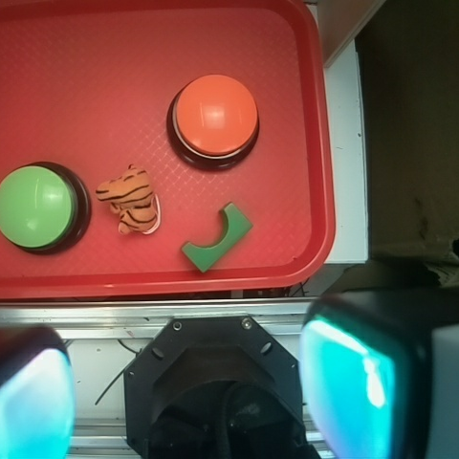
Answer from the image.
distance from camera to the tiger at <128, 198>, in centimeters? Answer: 27cm
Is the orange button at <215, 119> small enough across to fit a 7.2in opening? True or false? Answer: True
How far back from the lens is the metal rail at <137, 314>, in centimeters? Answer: 29cm
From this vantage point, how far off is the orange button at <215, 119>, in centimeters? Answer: 27cm
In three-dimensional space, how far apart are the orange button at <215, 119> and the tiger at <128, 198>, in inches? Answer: 4in
